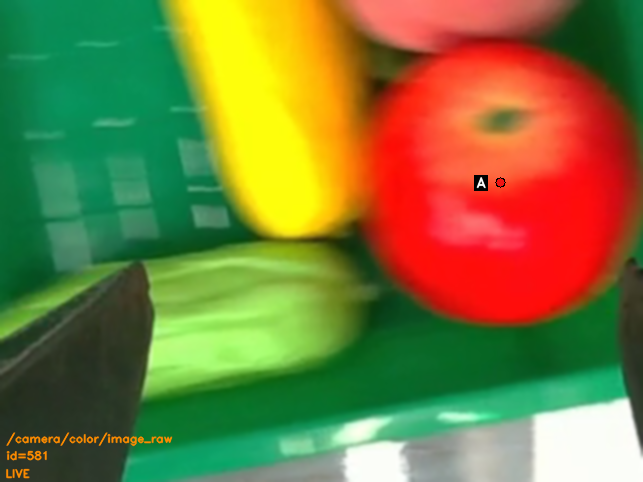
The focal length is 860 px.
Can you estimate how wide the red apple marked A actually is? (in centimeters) 7.6 centimetres
